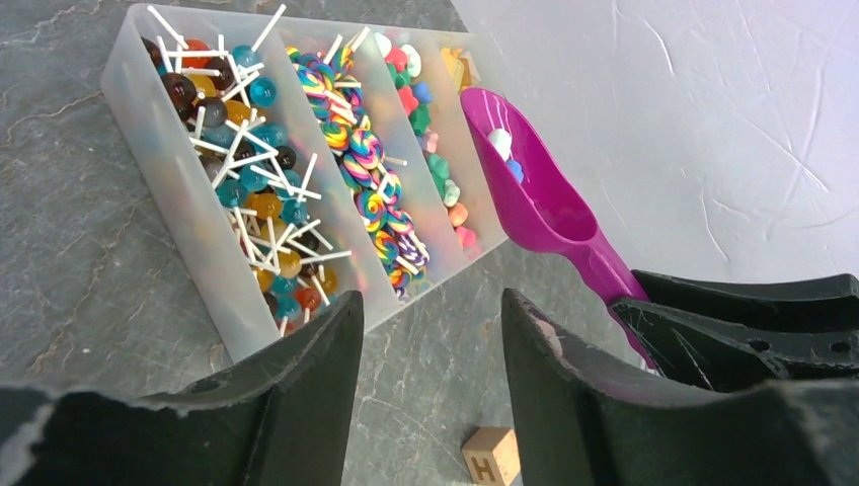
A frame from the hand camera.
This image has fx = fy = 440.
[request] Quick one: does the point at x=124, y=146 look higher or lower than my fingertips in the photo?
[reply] higher
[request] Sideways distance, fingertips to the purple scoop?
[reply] 6.0 cm right
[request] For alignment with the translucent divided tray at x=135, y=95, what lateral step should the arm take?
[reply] 13.0 cm left
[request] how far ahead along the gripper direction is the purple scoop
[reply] 9.4 cm
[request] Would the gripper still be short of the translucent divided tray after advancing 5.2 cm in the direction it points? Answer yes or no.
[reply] yes
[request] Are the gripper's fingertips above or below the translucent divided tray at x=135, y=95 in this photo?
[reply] below
